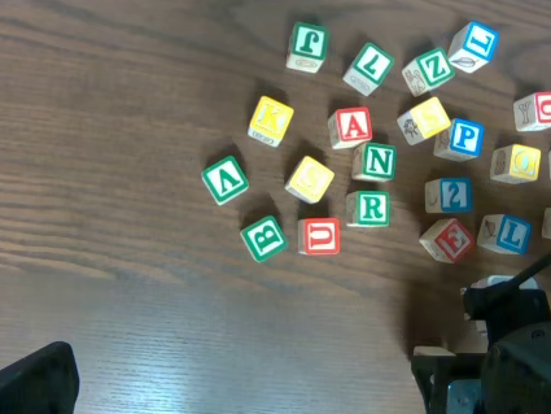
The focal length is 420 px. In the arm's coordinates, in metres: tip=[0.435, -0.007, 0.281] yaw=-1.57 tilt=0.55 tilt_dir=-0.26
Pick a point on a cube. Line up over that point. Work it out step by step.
Cube: at (473, 44)
Spot straight below the gripper: (225, 279)
Error right in the picture ≈ 0.223 m
Error up in the picture ≈ 0.217 m
Picture right, in the arm's axes = (cos(yaw), sin(yaw)) = (cos(-1.57), sin(-1.57)) = (0.001, -1.000)
Picture up, in the arm's axes = (-sin(yaw), cos(yaw)) = (1.000, 0.001)
Move = error right × picture right + error up × picture up = 0.223 × (0.001, -1.000) + 0.217 × (1.000, 0.001) = (0.217, -0.223) m
Target = tip + move = (0.435, -0.007) + (0.217, -0.223) = (0.652, -0.230) m
Distance to move = √(0.217² + (-0.223)²) = 0.311 m
Lined up before the move (within 0.02 m)? 0.311 ≥ 0.02, so no
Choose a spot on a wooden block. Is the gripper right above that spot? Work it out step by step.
Wooden block: at (447, 243)
Spot straight below the gripper: (225, 279)
Error right in the picture ≈ 0.196 m
Error up in the picture ≈ 0.033 m
Picture right, in the arm's axes = (cos(yaw), sin(yaw)) = (cos(-1.57), sin(-1.57)) = (0.001, -1.000)
Picture up, in the arm's axes = (-sin(yaw), cos(yaw)) = (1.000, 0.001)
Move = error right × picture right + error up × picture up = 0.196 × (0.001, -1.000) + 0.033 × (1.000, 0.001) = (0.033, -0.196) m
Target = tip + move = (0.435, -0.007) + (0.033, -0.196) = (0.468, -0.203) m
Distance to move = √(0.033² + (-0.196)²) = 0.199 m
Lined up (within 0.02 m)? 0.199 ≥ 0.02, so no
